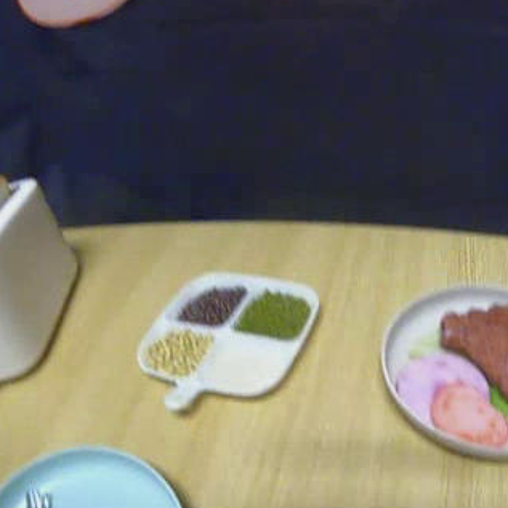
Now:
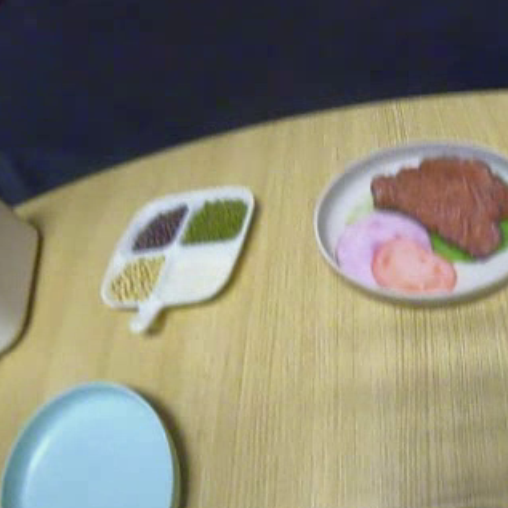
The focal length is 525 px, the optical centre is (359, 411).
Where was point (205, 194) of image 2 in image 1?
[267, 283]
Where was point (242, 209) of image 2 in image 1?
[305, 310]
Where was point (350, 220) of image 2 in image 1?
[414, 352]
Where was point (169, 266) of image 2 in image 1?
[216, 348]
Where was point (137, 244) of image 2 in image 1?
[184, 313]
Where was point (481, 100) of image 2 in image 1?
out of view
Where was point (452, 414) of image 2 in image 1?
out of view
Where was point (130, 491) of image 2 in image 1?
out of view
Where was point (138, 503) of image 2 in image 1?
out of view
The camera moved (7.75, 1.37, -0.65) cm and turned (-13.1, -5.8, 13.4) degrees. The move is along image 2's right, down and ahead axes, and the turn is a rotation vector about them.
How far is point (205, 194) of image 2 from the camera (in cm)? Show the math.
In image 1: (267, 283)
Lens distortion: too large to triangulate
Depth ≈ 52.2 cm
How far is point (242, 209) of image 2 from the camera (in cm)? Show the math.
In image 1: (305, 310)
Lens distortion: too large to triangulate
Depth ≈ 49.3 cm
